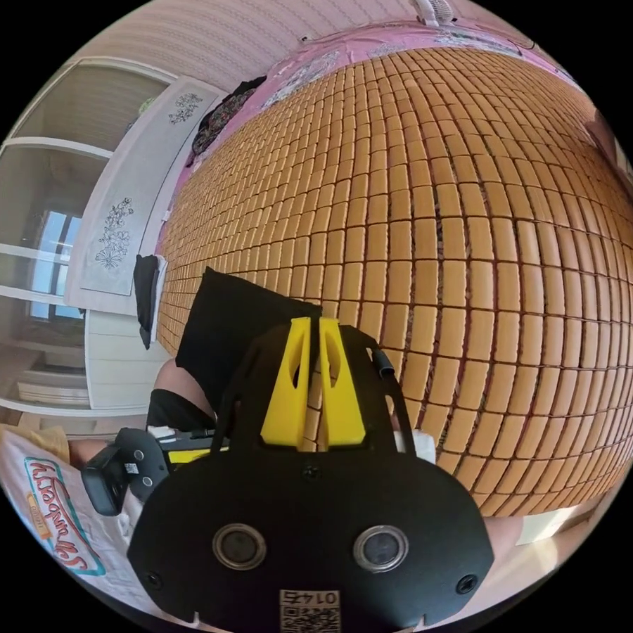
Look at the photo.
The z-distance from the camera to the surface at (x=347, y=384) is 0.075 meters.
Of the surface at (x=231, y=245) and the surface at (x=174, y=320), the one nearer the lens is the surface at (x=231, y=245).
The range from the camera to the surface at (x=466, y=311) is 0.126 meters.
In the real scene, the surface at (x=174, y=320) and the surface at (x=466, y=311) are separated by 0.621 meters, point to point.
